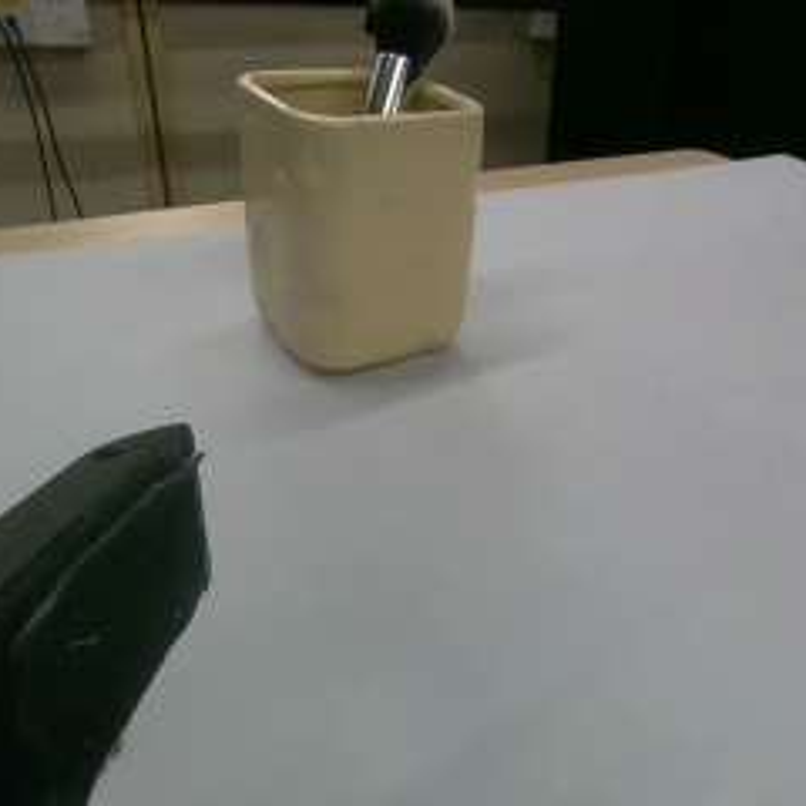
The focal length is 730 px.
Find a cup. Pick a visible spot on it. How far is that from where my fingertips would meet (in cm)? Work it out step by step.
Where the fingertips would meet: pixel (536, 451), depth ≈ 11.4 cm
Cup: pixel (357, 176), depth ≈ 26.4 cm
Forward = object depth − fingertip depth = 26.4 − 11.4 = 15.0 cm
Right of the fingertips ≈ -5.2 cm
Down from the fingertips ≈ -9.0 cm
Straight-line distance = √(forward² + right² + down²) = √(15.0² + (-5.2)² + (-9.0)²) = 18.2 cm
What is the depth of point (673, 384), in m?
0.337
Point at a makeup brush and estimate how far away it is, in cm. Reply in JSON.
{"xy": [418, 38], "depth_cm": 30.8}
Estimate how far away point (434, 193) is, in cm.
28.8
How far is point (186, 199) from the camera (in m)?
1.482
